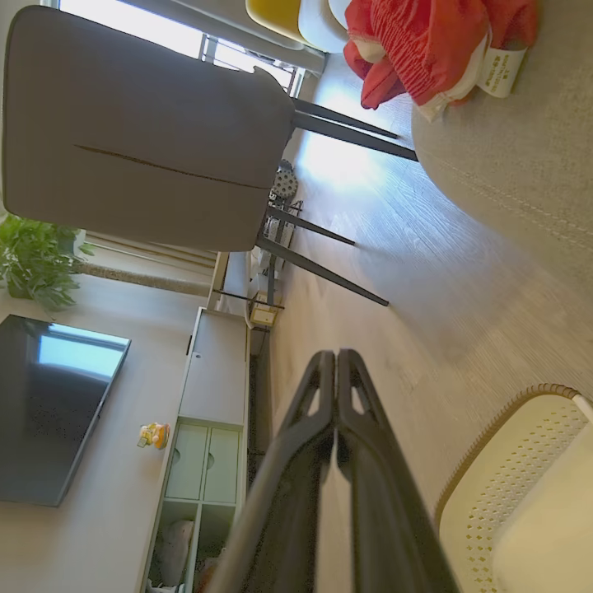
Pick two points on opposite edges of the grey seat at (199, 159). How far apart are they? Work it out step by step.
Actual size ≈ 38.6 cm
Endpoints: (179, 245), (222, 68)
Apparent size = √((222 − 179)² + (245 − 68)²) = 182 px
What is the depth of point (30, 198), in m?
0.795
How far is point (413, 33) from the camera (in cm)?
26.0
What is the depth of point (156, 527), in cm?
150.0
